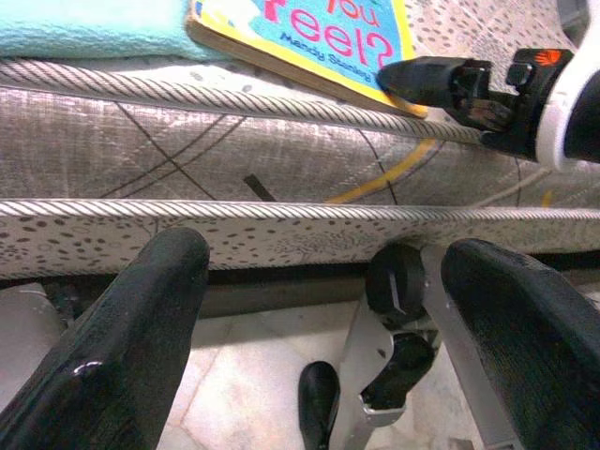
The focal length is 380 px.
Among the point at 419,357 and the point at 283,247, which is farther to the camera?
the point at 419,357

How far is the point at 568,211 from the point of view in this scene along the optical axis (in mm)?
401

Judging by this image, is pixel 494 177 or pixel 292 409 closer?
pixel 494 177

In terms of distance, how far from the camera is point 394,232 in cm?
34.9

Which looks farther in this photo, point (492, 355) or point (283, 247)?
point (283, 247)

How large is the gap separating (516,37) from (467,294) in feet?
1.377

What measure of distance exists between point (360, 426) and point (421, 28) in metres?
0.443

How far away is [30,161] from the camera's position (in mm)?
184

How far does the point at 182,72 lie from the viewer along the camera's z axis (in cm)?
20.2

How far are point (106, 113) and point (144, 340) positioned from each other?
0.513 feet

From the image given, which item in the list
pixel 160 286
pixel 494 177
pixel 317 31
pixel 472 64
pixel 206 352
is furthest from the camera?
pixel 206 352

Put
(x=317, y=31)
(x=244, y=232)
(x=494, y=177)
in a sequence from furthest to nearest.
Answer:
(x=494, y=177) → (x=244, y=232) → (x=317, y=31)

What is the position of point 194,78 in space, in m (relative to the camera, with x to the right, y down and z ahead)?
(-0.059, -0.078, 0.204)

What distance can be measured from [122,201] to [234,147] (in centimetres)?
7.3

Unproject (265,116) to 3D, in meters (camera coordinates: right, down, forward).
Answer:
(-0.022, -0.061, 0.218)

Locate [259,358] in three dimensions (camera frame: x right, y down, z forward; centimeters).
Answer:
(-7.4, 21.5, 61.1)

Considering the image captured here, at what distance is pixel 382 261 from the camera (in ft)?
1.303

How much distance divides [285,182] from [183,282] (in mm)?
171

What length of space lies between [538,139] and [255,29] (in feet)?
0.556

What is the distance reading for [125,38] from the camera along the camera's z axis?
182mm

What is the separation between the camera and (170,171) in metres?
0.213

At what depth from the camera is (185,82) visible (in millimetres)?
201

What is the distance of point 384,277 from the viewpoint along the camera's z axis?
393 mm
